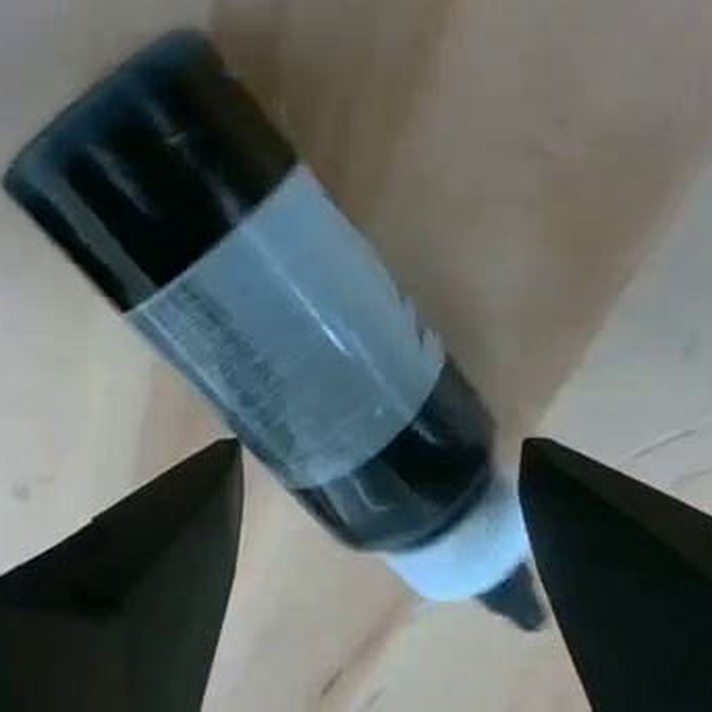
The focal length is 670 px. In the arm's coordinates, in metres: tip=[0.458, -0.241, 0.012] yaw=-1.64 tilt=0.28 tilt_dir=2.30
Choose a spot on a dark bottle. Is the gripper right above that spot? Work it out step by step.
Dark bottle: at (169, 189)
Where the gripper would land: (387, 461)
Offset right in the image ≈ -0.027 m
Offset up in the image ≈ 0.047 m
Image right, in the arm's axes = (cos(yaw), sin(yaw)) = (cos(-1.64), sin(-1.64)) = (-0.069, -0.998)
Image up, in the arm's axes = (-sin(yaw), cos(yaw)) = (0.998, -0.069)
Move = offset right × image right + offset up × image up = -0.027 × (-0.069, -0.998) + 0.047 × (0.998, -0.069) = (0.049, 0.024) m
Goal = tip + move = (0.458, -0.241) + (0.049, 0.024) = (0.507, -0.217) m
Distance to move = √(0.049² + 0.024²) = 0.055 m
Lined up (within 0.02 m)? 0.055 ≥ 0.02, so no
